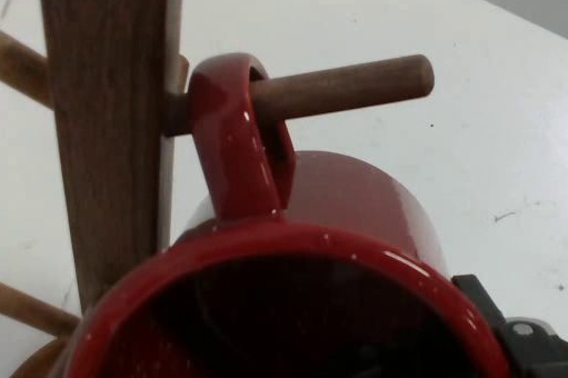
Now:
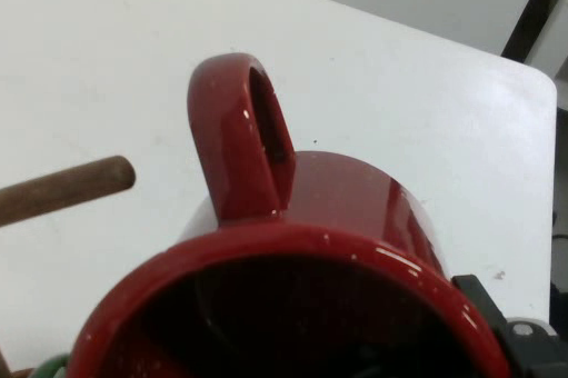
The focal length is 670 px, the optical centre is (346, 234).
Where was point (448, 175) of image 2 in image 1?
[566, 178]
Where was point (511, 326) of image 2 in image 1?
on the gripper
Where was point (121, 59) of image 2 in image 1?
[247, 15]
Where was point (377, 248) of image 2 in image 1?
moved
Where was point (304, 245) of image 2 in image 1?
moved
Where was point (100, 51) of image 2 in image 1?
[227, 5]
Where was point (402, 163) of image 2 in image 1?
[520, 160]
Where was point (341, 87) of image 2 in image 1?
[462, 73]
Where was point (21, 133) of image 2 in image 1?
hidden
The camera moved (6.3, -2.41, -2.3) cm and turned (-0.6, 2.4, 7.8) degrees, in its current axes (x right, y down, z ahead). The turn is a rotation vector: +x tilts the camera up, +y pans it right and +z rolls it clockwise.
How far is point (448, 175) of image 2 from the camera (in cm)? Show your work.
In image 1: (566, 178)
Lens distortion: small
With the camera's turn undone = (566, 178) rotated by (0.6, -2.4, -7.8) degrees = (526, 145)
Shift in x = 526 − 448 = 78 px
Pixels from centre = 526 − 346 = 180 px
Depth = (focal length × move right − pixels from centre × move ahead) ÷ shift = (670 × 6.3 − 180 × (-2.3)) ÷ 78 = (4221 − (-414)) ÷ 78 = 4635 ÷ 78 = 59.4 cm
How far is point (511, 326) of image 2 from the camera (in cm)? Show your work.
In image 1: it moves with the camera, so can't triangulate
Estimated depth ≈ 15.1 cm
